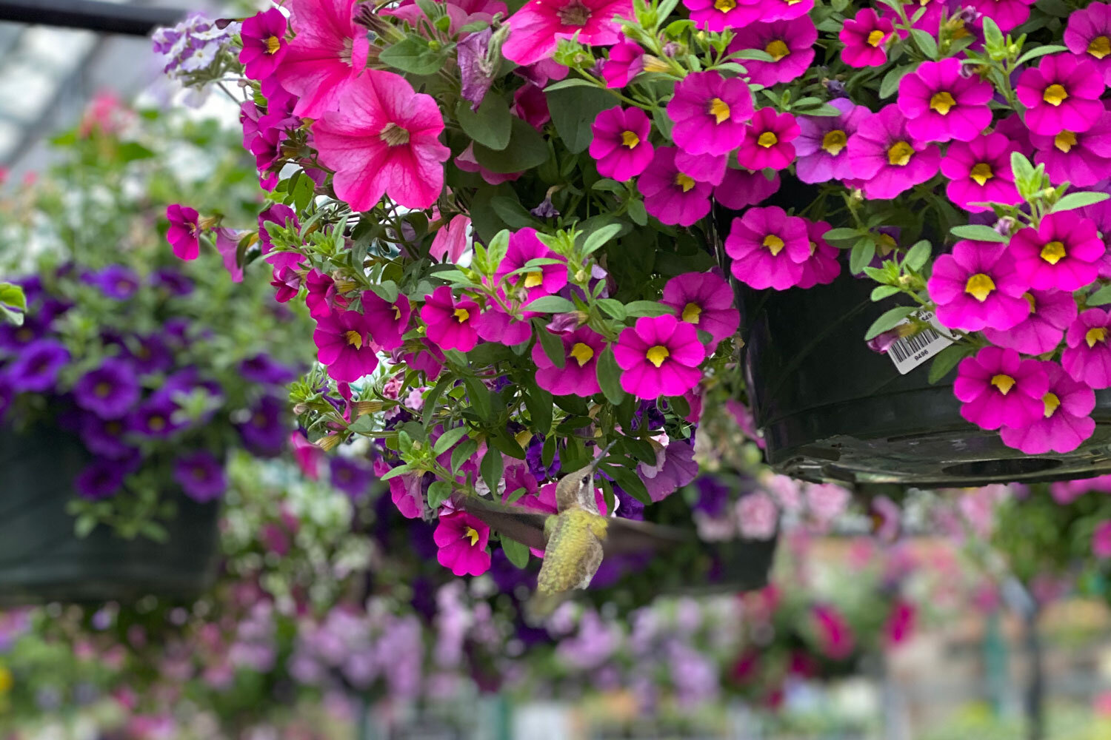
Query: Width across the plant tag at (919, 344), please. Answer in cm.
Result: I'd say 2.6 cm.
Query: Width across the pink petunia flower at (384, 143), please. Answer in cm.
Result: I'd say 5.8 cm.
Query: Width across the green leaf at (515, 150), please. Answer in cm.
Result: I'd say 2.4 cm.
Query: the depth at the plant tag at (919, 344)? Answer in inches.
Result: The camera is 29.9 in from the plant tag at (919, 344).
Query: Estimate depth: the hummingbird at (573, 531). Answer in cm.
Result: 74.1 cm or so.
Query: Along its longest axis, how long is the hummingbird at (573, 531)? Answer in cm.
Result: 9.6 cm end to end.
